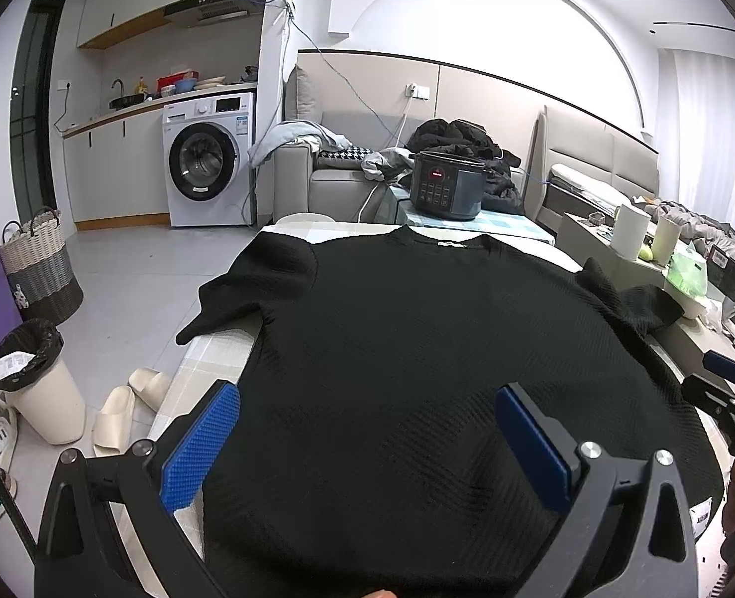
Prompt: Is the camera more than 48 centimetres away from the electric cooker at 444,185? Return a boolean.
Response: true

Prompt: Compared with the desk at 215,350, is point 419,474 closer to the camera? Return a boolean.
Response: true

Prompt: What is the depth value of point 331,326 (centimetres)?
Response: 39.4 centimetres

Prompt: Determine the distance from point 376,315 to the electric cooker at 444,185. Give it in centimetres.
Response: 95.0 centimetres

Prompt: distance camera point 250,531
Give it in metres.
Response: 0.174 metres

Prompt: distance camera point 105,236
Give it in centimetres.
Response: 205.1 centimetres

